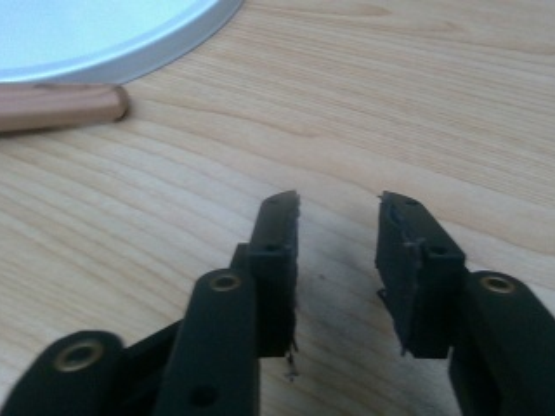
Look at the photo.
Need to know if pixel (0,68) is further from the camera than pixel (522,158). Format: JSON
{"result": true}
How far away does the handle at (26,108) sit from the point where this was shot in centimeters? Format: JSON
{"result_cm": 15}
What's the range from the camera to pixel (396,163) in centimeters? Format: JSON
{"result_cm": 14}
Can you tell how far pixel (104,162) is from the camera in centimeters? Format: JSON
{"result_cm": 15}
